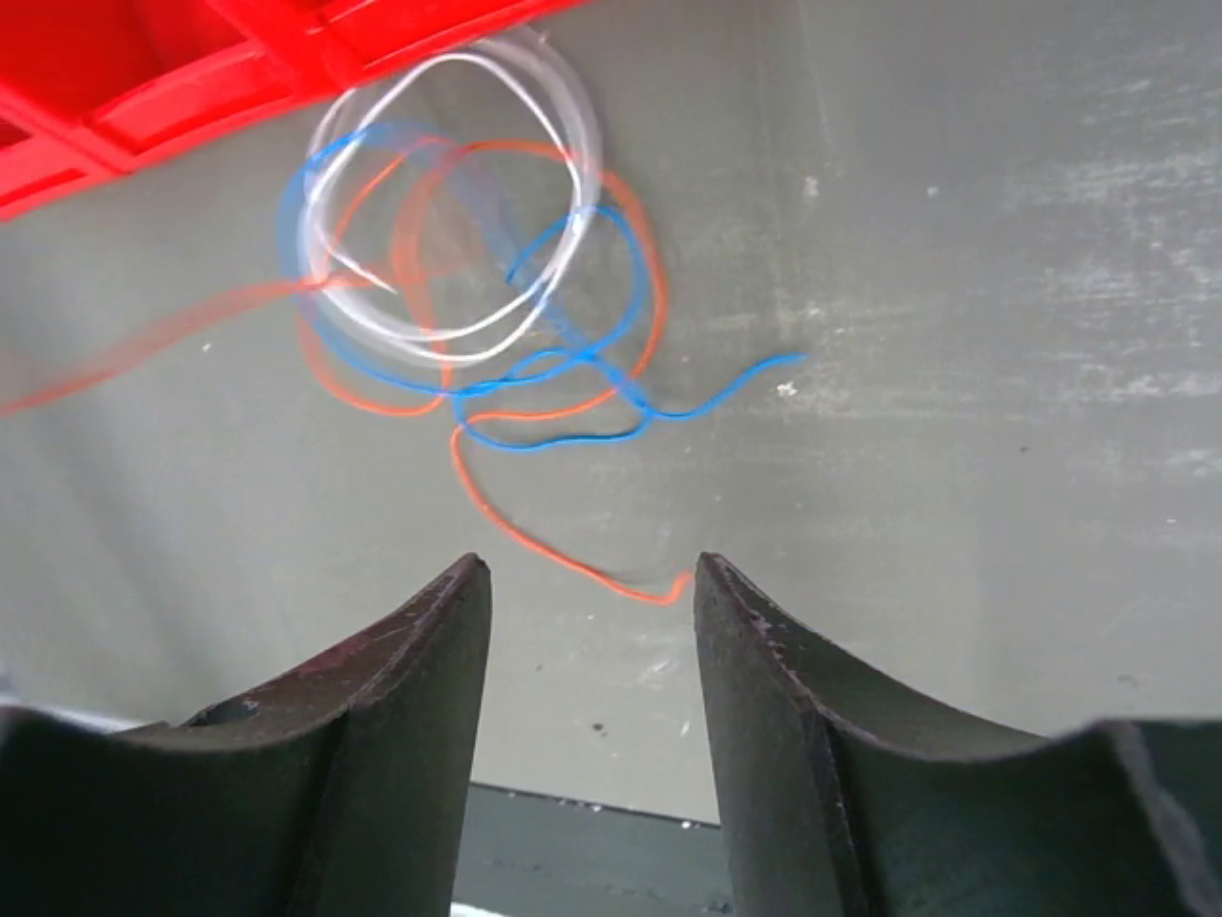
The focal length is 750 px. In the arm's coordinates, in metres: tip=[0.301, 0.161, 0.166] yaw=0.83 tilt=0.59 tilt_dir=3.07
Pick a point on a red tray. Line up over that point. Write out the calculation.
Red tray: at (111, 85)
Where the gripper would land: (754, 364)
Gap right in the image ≈ -0.260 m
Gap up in the image ≈ 0.094 m
Image right, in the arm's axes = (cos(yaw), sin(yaw)) = (cos(0.83), sin(0.83)) = (0.675, 0.738)
Image up, in the arm's axes = (-sin(yaw), cos(yaw)) = (-0.738, 0.675)
Move = gap right · image right + gap up · image up = -0.260 · (0.675, 0.738) + 0.094 · (-0.738, 0.675) = (-0.245, -0.128) m
Goal = tip + move = (0.301, 0.161) + (-0.245, -0.128) = (0.056, 0.033) m
Distance to move = √((-0.245)² + (-0.128)²) = 0.276 m
Lined up already (within 0.02 m)? 0.276 ≥ 0.02, so no
